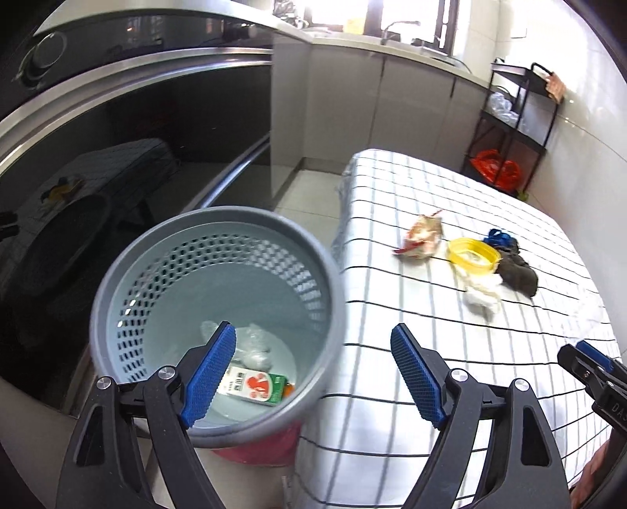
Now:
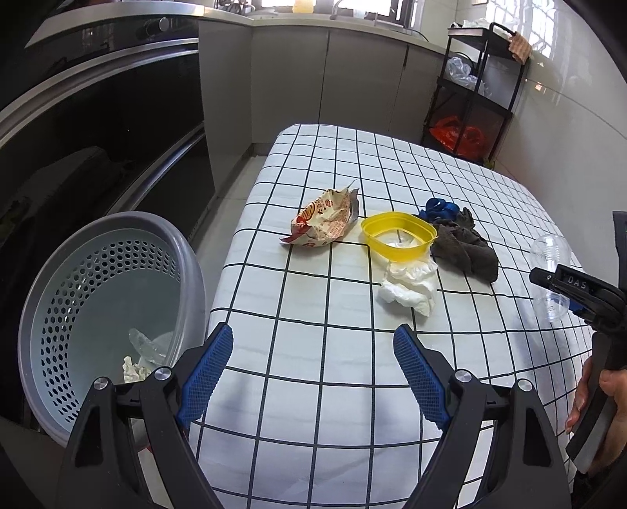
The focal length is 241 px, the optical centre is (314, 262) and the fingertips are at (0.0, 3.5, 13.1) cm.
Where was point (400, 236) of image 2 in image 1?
[471, 257]
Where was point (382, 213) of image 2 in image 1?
[458, 238]
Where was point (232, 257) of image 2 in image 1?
[355, 260]
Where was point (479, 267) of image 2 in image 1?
[524, 284]
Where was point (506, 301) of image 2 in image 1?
[541, 312]
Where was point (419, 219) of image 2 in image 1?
[485, 244]
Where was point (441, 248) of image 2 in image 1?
[500, 268]
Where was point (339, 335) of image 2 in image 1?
[443, 325]
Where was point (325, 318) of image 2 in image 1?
[433, 312]
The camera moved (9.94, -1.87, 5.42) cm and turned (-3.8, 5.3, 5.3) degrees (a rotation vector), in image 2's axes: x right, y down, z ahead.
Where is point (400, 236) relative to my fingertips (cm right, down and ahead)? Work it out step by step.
Match in image 1: (471, 257)
Lens distortion: too large to triangulate
Depth ≈ 26.2 cm
Right of the camera ≈ 9.8 cm
Down from the camera ≈ -3.0 cm
Offset = (right, down, depth) - fingertips = (9.8, -3.0, 26.2) - (0.0, 3.5, 13.1) = (9.8, -6.5, 13.1) cm
Between the fingers? no
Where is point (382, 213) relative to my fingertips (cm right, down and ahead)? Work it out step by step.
Match in image 1: (458, 238)
Lens distortion: too large to triangulate
Depth ≈ 25.9 cm
Right of the camera ≈ 7.6 cm
Down from the camera ≈ -5.5 cm
Offset = (right, down, depth) - fingertips = (7.6, -5.5, 25.9) - (0.0, 3.5, 13.1) = (7.6, -9.0, 12.8) cm
Between the fingers? no
